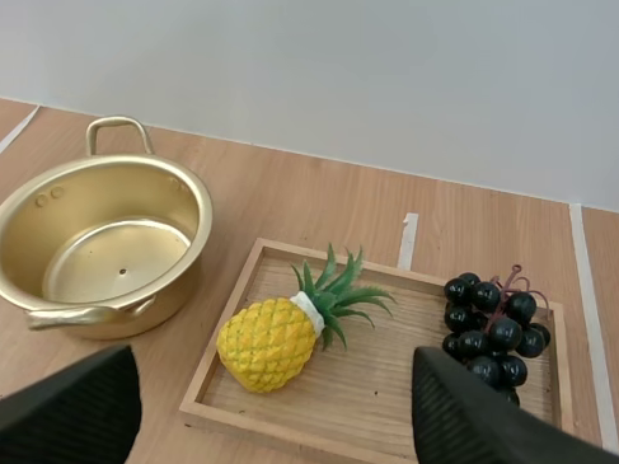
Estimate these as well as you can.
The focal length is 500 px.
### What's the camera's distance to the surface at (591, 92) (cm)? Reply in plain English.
The range from the camera to the surface at (591, 92) is 41.0 centimetres.

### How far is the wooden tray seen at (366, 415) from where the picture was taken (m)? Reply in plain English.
Measured from the camera, the wooden tray seen at (366, 415) is 0.345 metres away.

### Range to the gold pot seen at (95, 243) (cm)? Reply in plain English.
Looking through the camera, the gold pot seen at (95, 243) is about 44.6 centimetres away.

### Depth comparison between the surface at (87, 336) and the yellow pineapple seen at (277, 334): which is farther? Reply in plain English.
From the camera's viewpoint, the farther of the surface at (87, 336) and the yellow pineapple seen at (277, 334) is the surface at (87, 336).

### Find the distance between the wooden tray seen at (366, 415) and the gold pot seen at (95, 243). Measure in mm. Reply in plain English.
The 3D distance between the wooden tray seen at (366, 415) and the gold pot seen at (95, 243) comes to 277 millimetres.

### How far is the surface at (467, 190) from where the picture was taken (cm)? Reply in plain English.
Relative to the camera, the surface at (467, 190) sits at a depth of 51.0 centimetres.

